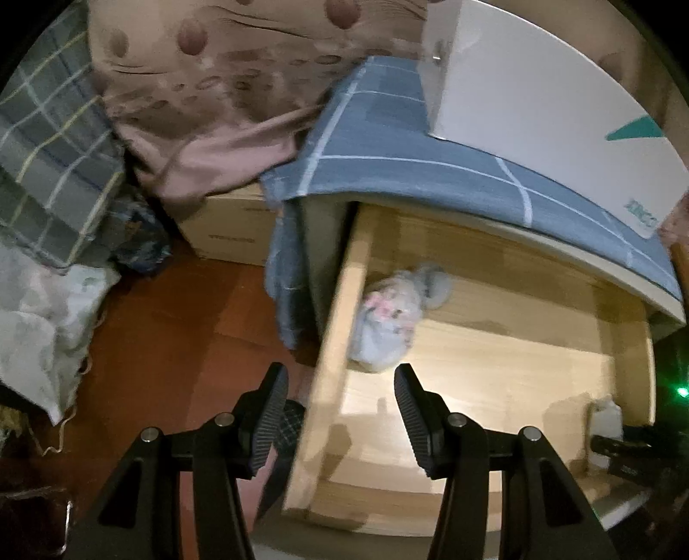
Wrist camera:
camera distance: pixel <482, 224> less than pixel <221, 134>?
yes

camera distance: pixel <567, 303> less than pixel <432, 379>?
no

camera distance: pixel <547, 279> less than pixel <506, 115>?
no

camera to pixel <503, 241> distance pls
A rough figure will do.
11in

